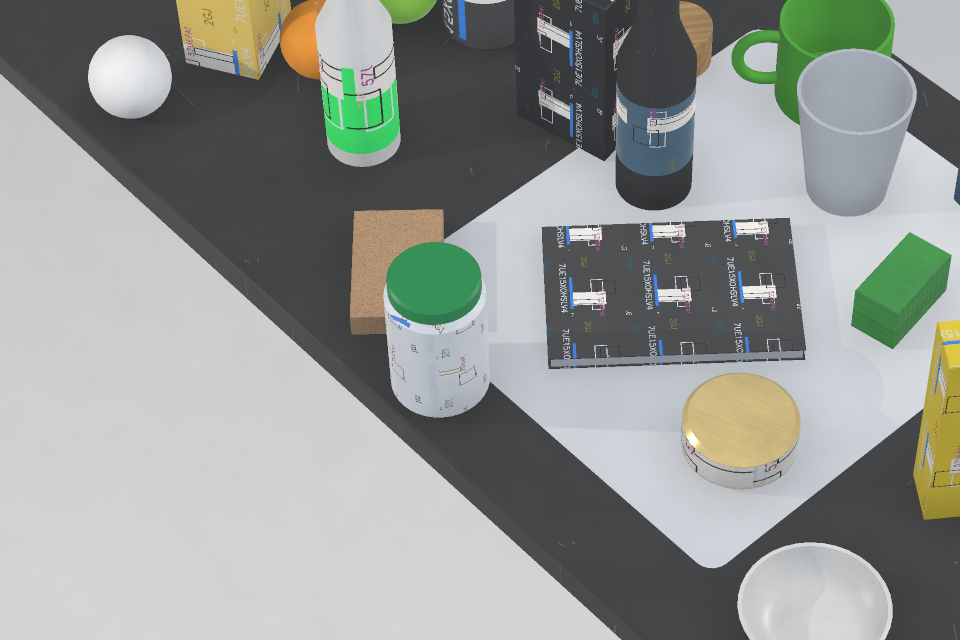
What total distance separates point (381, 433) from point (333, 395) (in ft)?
0.248

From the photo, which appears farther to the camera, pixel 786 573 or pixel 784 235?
pixel 784 235

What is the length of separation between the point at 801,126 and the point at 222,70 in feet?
1.597

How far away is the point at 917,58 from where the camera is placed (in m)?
3.286

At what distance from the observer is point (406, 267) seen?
1.938 meters

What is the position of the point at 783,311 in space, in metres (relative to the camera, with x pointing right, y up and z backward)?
(0.227, 0.006, -2.045)

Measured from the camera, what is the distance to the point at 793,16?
2176mm

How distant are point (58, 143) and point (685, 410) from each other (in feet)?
4.783

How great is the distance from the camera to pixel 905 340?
2.040 metres

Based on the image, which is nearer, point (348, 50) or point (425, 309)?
point (425, 309)

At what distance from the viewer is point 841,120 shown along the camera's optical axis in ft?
6.981

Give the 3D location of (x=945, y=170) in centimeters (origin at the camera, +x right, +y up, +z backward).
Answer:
(36.6, 11.7, -214.6)

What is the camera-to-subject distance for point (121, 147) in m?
2.189

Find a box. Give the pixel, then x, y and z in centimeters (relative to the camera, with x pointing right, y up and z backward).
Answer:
(901, 290), at (31.1, 2.2, -201.5)

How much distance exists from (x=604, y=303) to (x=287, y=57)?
0.352 m

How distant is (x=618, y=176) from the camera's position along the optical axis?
2127 mm

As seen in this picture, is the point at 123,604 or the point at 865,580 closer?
the point at 865,580

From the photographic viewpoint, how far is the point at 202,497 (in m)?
2.908

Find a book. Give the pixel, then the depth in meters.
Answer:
(671, 293), 2.060 meters
